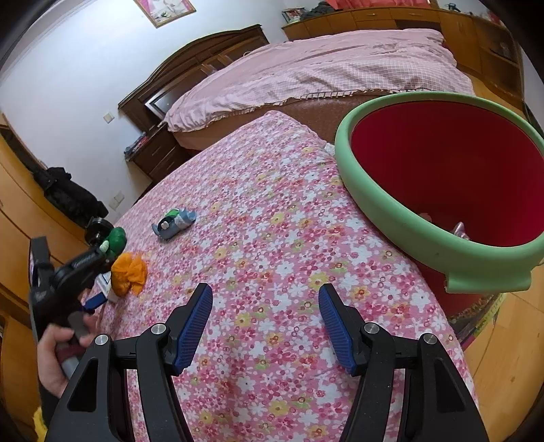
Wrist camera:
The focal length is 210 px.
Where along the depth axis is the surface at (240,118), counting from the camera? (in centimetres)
That's 87.2cm.
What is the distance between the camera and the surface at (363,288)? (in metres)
The camera is 0.114m from the surface at (363,288).
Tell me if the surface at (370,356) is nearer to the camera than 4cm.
No.
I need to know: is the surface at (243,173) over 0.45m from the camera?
No.
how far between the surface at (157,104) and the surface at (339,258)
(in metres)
approx 2.138m
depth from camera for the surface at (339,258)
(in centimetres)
I'd estimate 13.2cm.
